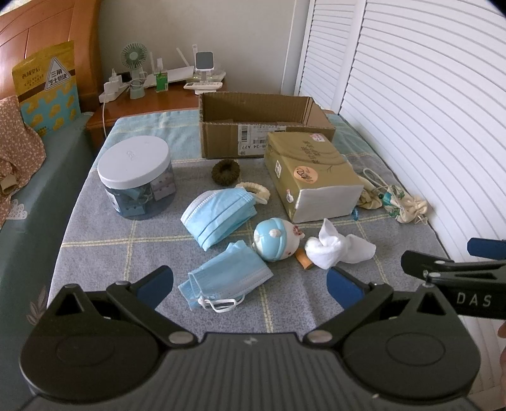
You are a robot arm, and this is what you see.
**Out of the white lid and the fan, which one is the farther away? Format: JSON**
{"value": "fan"}

**Out of the open cardboard box and the blue cap, which one is the farther away? Format: JSON**
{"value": "open cardboard box"}

**Out of the dark scrunchie and the grey checked cloth, which one is the farther away? Format: JSON**
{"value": "dark scrunchie"}

**Out of the white sock and the tissue pack, which one is the farther away? Format: JSON**
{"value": "tissue pack"}

**gripper aperture needed for the blue cap, in centimeters? Format: JSON**
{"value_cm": 4.9}

**How far apart are the dark scrunchie at [226, 172] and the open cardboard box at [262, 126] in real space, point to point, in centimeters? Format: JSON**
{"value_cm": 9.0}

